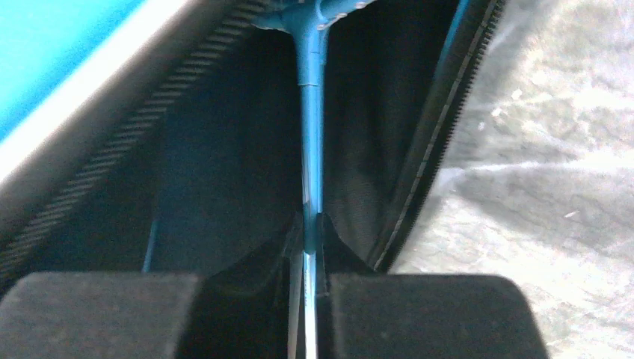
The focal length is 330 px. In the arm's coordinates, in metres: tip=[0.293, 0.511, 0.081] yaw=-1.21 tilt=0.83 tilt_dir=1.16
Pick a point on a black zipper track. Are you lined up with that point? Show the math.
Black zipper track: at (425, 155)
Spot straight below the gripper: (373, 184)
Error right in the image ~ 0.029 m
Error up in the image ~ 0.022 m
Image right, in the arm's axes = (cos(yaw), sin(yaw)) = (cos(-1.21), sin(-1.21)) = (0.353, -0.936)
Image up, in the arm's axes = (-sin(yaw), cos(yaw)) = (0.936, 0.353)
Move = error right * image right + error up * image up = 0.029 * (0.353, -0.936) + 0.022 * (0.936, 0.353) = (0.031, -0.019) m
Target = tip + move = (0.293, 0.511) + (0.031, -0.019) = (0.324, 0.492) m
Length of the move = sqrt(0.031**2 + (-0.019)**2) = 0.036 m
Lined up (within 0.02 m)? 0.036 >= 0.02, so no
